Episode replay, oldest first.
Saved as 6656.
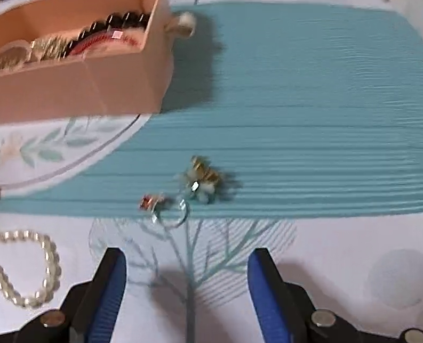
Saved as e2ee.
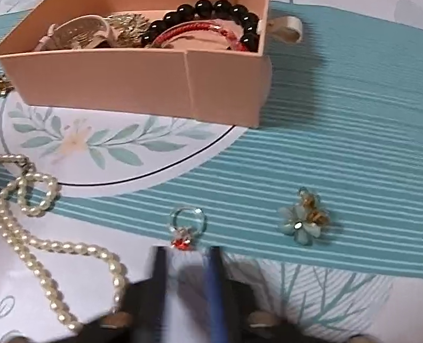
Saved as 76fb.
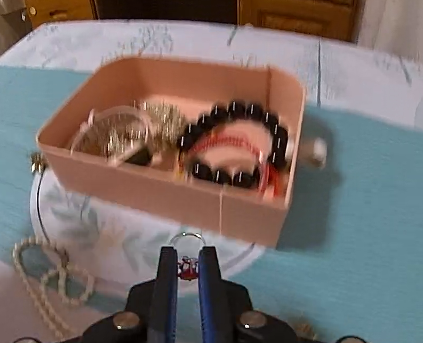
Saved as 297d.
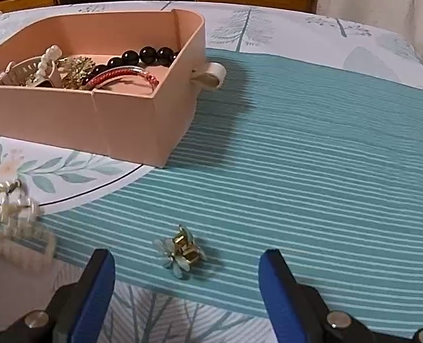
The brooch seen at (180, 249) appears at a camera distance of 137 mm.
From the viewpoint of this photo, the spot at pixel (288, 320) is 85 mm away.
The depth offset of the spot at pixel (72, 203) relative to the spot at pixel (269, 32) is -157 mm.
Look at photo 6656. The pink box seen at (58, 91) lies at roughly 183 mm from the camera.
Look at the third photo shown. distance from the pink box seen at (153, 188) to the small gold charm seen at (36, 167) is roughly 126 mm
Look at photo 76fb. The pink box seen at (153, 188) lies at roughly 194 mm from the camera.
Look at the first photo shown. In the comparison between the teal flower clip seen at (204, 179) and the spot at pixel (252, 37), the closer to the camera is the teal flower clip seen at (204, 179).
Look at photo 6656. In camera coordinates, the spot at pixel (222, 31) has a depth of 253 mm.
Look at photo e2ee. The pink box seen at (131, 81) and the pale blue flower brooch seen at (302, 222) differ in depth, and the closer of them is the pale blue flower brooch.
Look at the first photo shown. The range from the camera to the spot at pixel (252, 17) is 267 mm.
